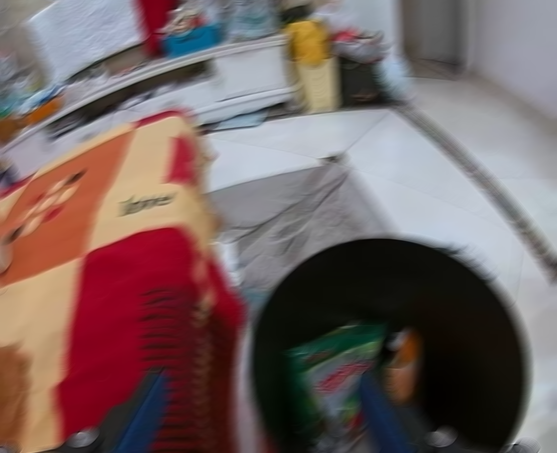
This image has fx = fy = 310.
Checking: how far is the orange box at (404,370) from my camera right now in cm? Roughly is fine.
26 cm
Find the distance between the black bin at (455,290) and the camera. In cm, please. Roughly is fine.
23 cm
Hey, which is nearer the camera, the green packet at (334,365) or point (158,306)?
point (158,306)
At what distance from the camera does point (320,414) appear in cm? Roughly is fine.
27 cm
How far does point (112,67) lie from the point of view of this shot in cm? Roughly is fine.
165 cm
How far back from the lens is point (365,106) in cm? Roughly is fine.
174 cm
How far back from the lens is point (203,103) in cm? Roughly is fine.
164 cm
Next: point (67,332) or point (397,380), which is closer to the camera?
point (67,332)
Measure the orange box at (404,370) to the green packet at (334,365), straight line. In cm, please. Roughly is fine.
7 cm
